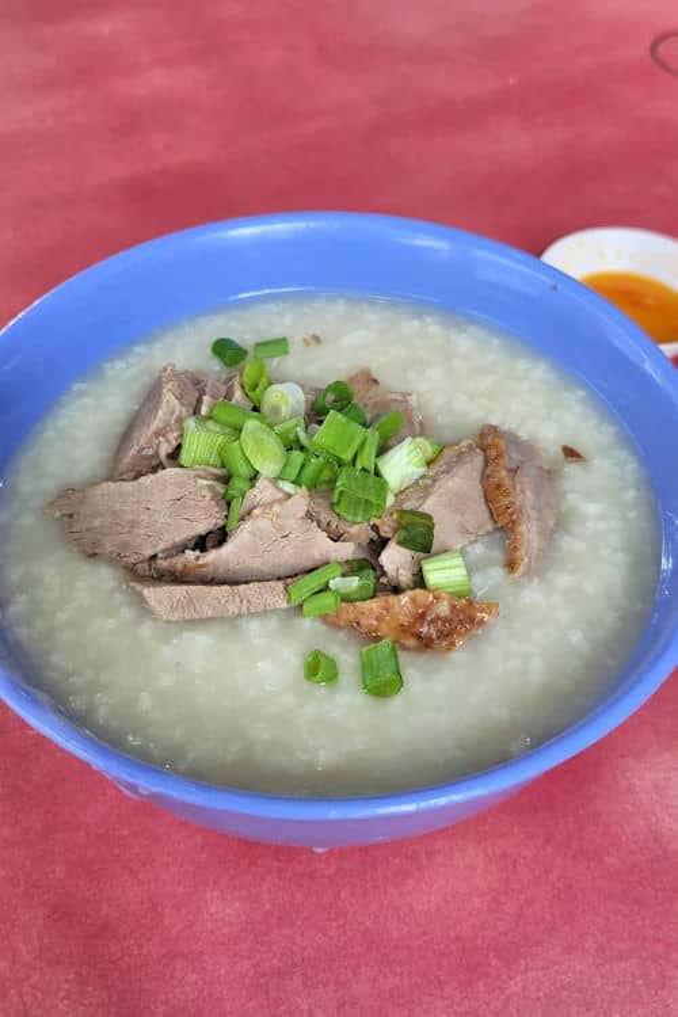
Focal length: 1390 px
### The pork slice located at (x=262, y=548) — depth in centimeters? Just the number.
34.7

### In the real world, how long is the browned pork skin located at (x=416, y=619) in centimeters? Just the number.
4.2

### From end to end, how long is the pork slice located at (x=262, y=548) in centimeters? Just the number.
5.5

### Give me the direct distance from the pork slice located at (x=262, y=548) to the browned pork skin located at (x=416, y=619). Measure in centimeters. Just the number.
4.2

